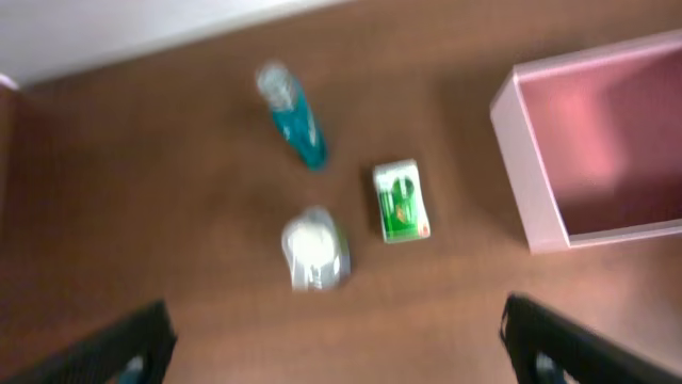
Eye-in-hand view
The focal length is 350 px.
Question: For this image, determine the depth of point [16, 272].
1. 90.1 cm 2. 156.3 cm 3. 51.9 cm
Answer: 3

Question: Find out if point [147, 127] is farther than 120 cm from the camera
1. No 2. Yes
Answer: 1

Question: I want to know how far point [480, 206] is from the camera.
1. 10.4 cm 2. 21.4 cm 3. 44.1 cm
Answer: 3

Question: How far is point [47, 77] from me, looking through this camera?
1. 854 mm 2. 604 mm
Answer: 2

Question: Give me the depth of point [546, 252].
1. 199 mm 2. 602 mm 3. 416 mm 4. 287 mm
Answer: 3

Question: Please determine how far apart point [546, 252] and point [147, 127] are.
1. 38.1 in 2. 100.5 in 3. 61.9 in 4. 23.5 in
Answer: 4

